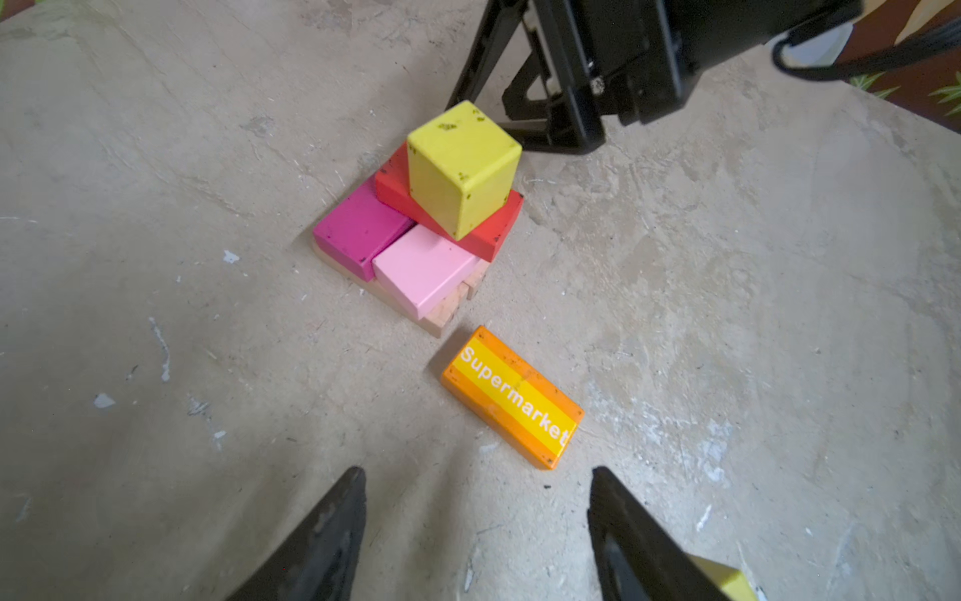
Q: Tap the pink block at (362,226) on its left side, camera view. Does the pink block at (362,226) end up closer or farther, relative to the orange block at (522,405)?
A: closer
Q: Calling sorted(objects, key=lambda o: o.y) on pixel coordinates with y pointing down, which is last, the orange block at (522,405) or the pink block at (362,226)?
A: the orange block
Q: Which side of the orange block at (522,405), left or right from the camera's view, can a gripper come in from sideways with no risk of bumping the pink block at (362,226)?
A: right
